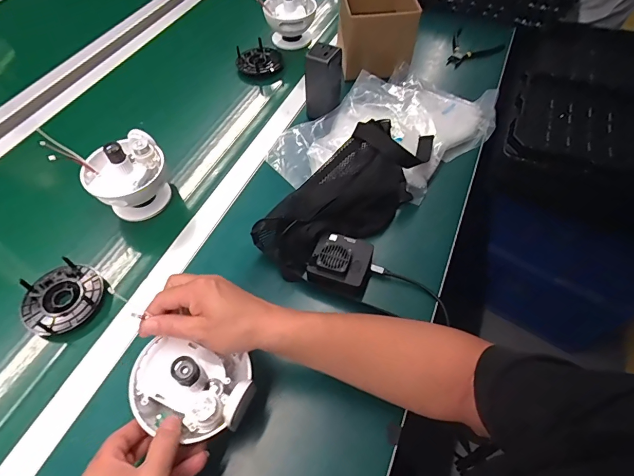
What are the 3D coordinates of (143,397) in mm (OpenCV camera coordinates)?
(-173, 158, 385)

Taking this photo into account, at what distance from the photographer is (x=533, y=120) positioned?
68.1 cm

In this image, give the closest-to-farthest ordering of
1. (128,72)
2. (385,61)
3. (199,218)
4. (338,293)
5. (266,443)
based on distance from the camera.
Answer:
(266,443)
(338,293)
(199,218)
(385,61)
(128,72)

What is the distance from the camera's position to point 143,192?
56.2 cm

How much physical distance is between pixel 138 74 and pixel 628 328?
1.416 m

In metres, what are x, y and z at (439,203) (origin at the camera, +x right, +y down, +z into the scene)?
(0.184, -0.052, 0.580)

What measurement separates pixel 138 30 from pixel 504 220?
917 millimetres

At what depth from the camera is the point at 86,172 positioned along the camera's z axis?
1.851 feet

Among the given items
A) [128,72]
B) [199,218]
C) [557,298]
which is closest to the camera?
[199,218]

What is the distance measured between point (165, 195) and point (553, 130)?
0.666m

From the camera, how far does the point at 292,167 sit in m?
0.639

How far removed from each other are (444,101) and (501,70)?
0.127 meters

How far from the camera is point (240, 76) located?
2.602 feet

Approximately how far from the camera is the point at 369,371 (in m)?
0.389

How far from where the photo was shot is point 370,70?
72.5cm

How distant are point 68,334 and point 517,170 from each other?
29.69 inches

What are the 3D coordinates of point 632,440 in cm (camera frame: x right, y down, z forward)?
(17.5, 11.2, 21.4)

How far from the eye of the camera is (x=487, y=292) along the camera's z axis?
3.754ft

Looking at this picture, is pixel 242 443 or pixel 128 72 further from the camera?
pixel 128 72

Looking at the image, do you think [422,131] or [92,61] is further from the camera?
[92,61]

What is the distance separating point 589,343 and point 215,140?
1.169 m

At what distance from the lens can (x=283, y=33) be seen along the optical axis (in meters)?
0.833

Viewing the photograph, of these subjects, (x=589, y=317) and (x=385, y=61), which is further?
(x=589, y=317)
